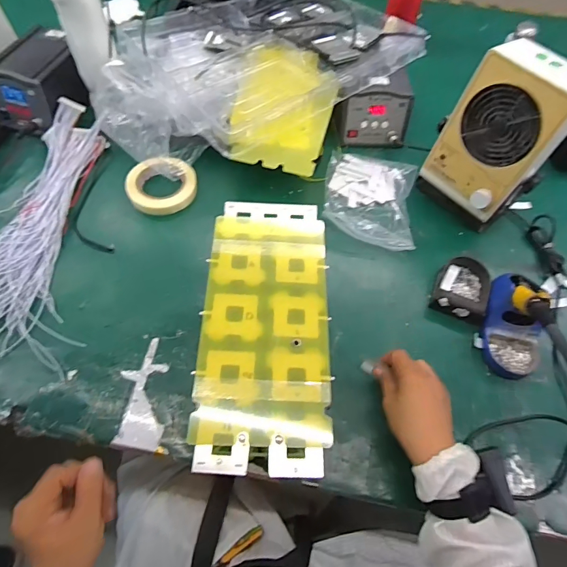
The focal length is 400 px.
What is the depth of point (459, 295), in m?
0.611
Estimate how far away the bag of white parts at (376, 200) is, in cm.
71.1
